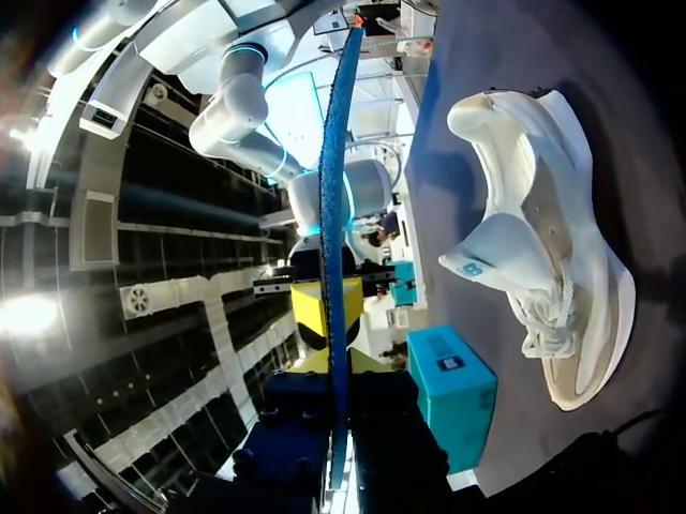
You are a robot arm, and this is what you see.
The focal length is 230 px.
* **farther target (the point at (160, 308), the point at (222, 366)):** the point at (222, 366)
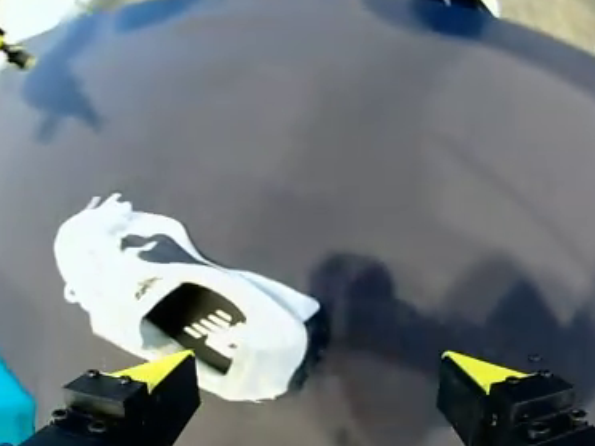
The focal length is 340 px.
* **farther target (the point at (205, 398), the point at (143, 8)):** the point at (143, 8)
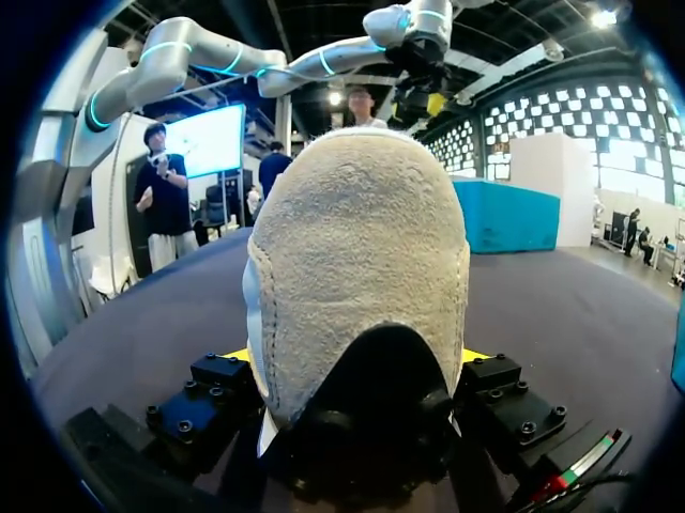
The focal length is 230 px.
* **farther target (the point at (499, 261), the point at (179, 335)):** the point at (499, 261)
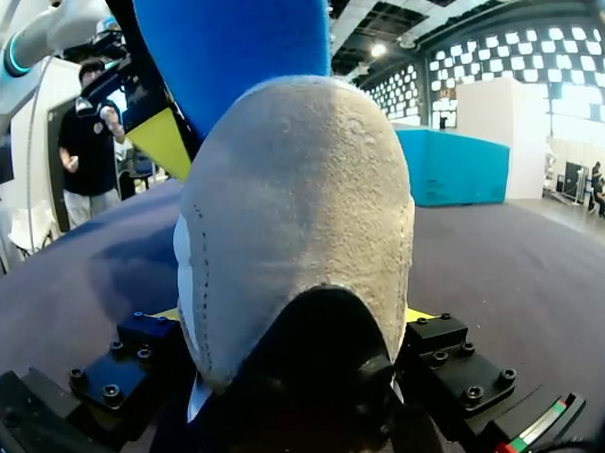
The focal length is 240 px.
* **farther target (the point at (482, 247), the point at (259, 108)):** the point at (482, 247)
